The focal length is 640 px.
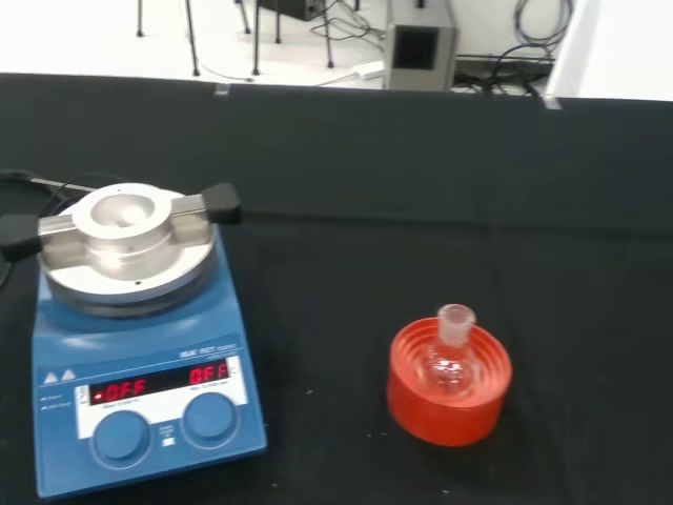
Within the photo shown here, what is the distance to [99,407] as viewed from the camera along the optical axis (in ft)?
1.544

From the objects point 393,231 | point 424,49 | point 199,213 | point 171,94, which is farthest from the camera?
point 424,49

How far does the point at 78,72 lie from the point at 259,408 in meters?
2.416

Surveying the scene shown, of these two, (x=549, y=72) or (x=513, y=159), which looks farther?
(x=549, y=72)

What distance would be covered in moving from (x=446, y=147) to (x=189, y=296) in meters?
0.463

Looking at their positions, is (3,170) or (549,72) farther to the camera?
(549,72)

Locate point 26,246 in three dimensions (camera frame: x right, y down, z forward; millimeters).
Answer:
(-241, -5, 499)

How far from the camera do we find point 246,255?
2.211ft

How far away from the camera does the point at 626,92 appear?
61.94 inches

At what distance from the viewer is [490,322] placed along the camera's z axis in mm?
620

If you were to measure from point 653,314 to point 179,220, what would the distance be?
18.30 inches

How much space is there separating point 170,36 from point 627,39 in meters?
1.981

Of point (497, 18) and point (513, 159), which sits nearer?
point (513, 159)

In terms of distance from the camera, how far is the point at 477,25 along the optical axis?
2542mm

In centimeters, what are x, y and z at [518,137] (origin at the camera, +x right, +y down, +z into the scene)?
(25.0, -16.2, 89.9)

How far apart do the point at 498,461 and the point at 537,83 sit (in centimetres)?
237.3

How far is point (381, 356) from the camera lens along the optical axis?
57.9cm

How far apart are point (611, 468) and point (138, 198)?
1.441 feet

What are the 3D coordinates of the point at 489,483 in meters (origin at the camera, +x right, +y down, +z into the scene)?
(0.113, 0.174, 0.490)

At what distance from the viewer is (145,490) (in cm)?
46.9

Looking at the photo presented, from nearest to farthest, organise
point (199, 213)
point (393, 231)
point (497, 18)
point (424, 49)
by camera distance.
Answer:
point (199, 213) < point (393, 231) < point (424, 49) < point (497, 18)

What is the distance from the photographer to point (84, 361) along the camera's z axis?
0.487 m

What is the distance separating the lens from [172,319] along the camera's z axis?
0.519 m
